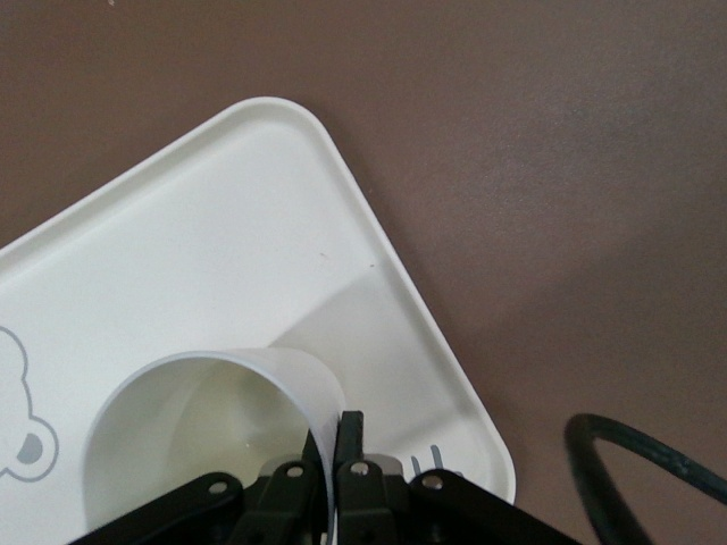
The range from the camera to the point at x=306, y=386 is 6 inches.
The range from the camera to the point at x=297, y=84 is 8 inches.
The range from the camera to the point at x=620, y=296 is 8 inches.
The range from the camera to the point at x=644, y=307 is 8 inches.
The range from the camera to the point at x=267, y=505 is 4 inches.
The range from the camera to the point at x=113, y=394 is 5 inches.
